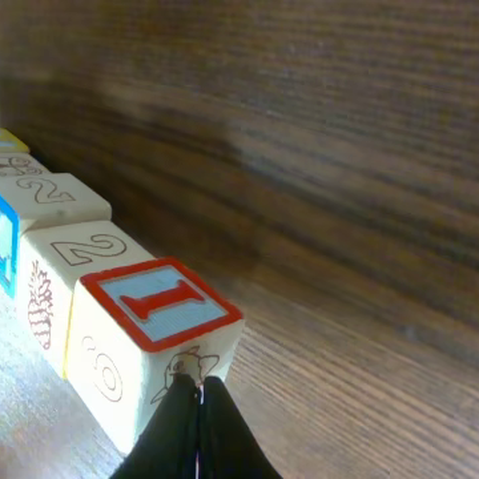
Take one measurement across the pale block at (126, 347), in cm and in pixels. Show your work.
Physical span ≈ 4.1 cm
Edge pixels: (74, 389), (206, 285)
Apparent span = √((206 − 74)² + (389 − 285)²) = 168 px
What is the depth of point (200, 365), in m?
0.10
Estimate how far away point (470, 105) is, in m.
0.08
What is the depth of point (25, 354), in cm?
22.1
